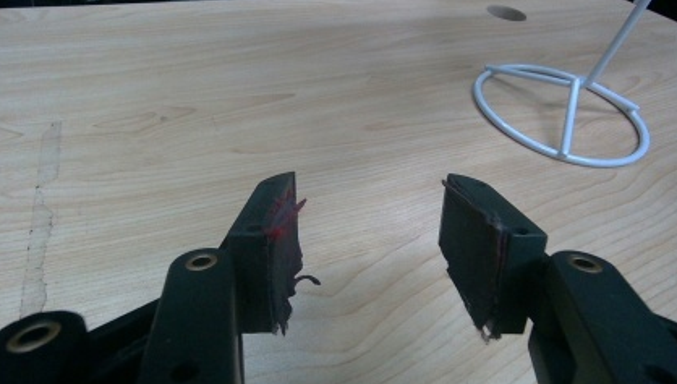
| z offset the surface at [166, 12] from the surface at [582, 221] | 13.3 cm |
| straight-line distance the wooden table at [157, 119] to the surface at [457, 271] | 21.6 cm |
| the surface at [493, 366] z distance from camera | 14.6 cm |
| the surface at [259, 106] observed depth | 25.3 cm |
